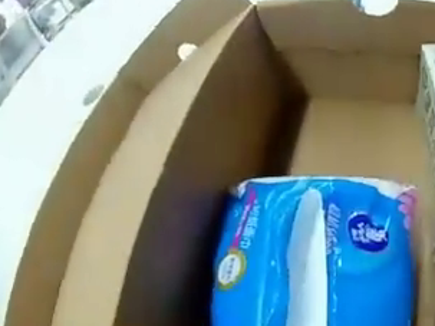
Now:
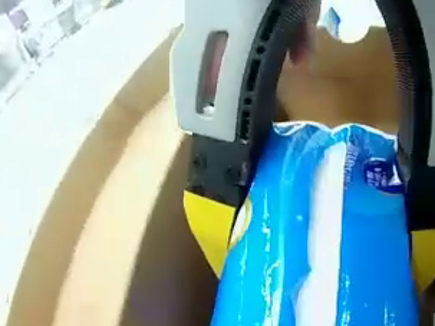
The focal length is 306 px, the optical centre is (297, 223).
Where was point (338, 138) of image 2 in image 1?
moved
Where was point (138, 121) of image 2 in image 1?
[144, 95]
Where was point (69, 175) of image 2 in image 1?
[72, 155]
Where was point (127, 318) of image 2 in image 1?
[126, 317]
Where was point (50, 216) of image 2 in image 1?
[53, 198]
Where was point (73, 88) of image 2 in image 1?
[80, 63]
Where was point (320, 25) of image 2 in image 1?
out of view
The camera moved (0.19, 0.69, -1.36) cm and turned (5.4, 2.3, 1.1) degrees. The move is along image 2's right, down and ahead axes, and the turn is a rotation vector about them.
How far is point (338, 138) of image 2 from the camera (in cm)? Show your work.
In image 1: it moved, so can't triangulate
Depth by eye ≈ 10.8 cm
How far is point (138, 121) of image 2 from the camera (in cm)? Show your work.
In image 1: (144, 95)
Lens distortion: too large to triangulate
Depth by eye ≈ 26.5 cm
